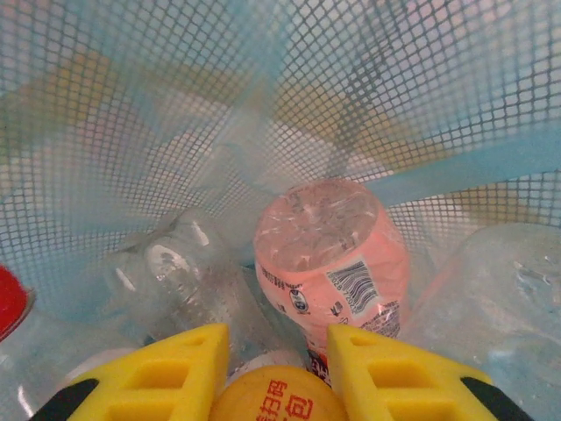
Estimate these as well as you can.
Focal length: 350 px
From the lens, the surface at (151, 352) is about 0.07 m away.
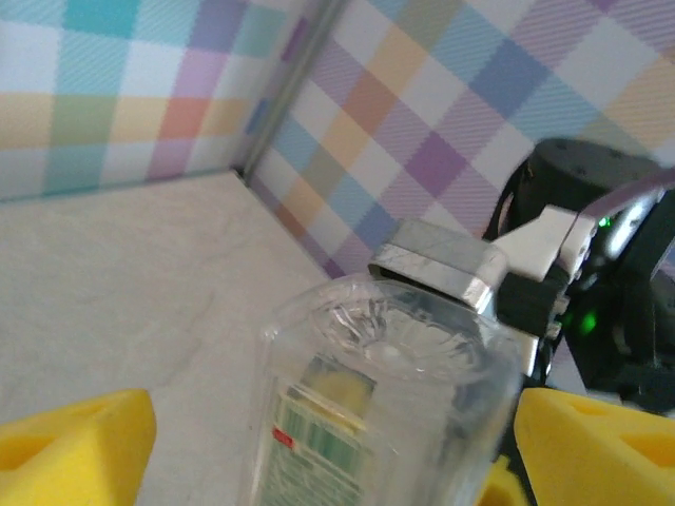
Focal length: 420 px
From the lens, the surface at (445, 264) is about 0.13 m away.
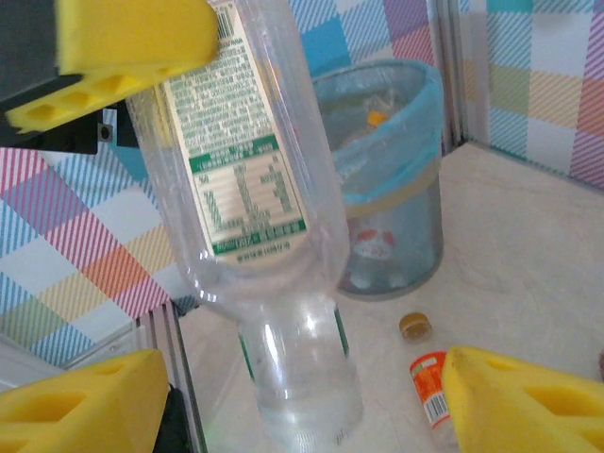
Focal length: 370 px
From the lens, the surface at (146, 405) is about 0.08 m away.
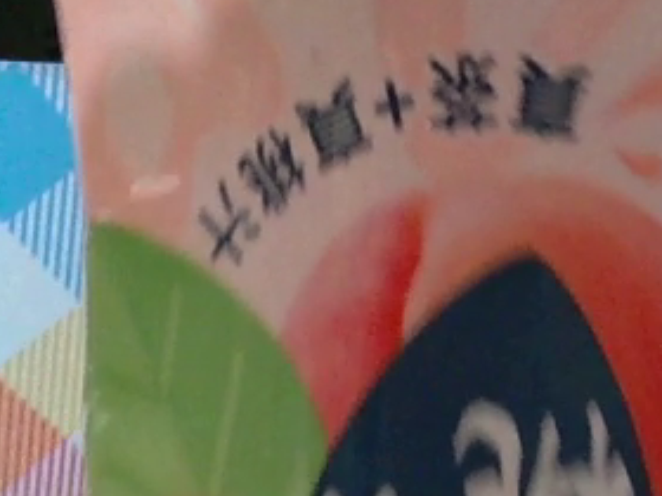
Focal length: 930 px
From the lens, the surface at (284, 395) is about 0.07 m away.
